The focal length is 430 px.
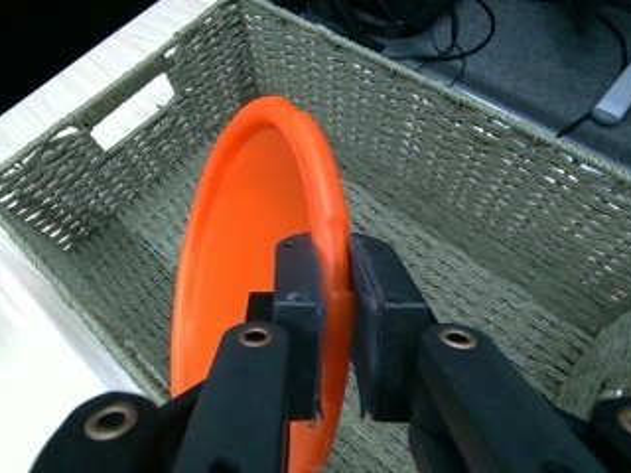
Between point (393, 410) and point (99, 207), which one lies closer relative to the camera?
point (393, 410)

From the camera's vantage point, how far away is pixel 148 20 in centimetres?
54.0

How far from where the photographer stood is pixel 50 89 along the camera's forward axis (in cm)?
49.7

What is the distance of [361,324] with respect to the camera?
8.5 cm

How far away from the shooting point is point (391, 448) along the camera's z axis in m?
0.30

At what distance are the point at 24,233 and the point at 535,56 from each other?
1853 millimetres

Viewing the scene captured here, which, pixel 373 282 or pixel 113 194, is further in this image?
pixel 113 194

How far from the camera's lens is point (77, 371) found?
0.34 m

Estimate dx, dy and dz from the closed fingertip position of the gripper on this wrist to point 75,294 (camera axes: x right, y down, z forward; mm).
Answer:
(-142, 28, 130)

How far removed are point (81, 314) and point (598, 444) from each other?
243 millimetres

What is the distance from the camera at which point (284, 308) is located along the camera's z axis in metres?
0.07

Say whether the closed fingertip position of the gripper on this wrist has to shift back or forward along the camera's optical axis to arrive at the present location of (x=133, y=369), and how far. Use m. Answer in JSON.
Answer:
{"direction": "forward", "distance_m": 0.104}

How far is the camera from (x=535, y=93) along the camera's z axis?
1581 millimetres

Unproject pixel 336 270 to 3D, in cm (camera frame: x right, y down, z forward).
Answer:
(0.4, 0.8, 9.4)

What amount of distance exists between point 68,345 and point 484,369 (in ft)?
1.23

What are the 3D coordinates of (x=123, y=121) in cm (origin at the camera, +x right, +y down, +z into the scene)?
(-21.4, -12.8, 46.2)

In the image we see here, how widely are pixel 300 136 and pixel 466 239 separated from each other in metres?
0.27

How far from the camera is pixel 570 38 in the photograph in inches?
66.62

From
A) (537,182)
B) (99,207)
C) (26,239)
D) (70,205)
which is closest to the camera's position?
(26,239)

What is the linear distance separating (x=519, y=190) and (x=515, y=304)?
3.52 inches

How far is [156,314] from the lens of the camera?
0.35m

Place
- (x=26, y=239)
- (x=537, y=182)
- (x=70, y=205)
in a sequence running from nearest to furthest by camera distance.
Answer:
(x=26, y=239) < (x=537, y=182) < (x=70, y=205)

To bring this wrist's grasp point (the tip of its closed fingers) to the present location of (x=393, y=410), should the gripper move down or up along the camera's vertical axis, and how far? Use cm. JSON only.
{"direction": "down", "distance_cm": 2.5}

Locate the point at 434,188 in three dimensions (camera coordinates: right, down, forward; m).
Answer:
(0.100, -0.041, 0.368)

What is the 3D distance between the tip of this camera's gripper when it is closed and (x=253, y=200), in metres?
0.10

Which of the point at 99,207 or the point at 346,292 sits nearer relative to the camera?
the point at 346,292

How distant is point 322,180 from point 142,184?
33.3 cm
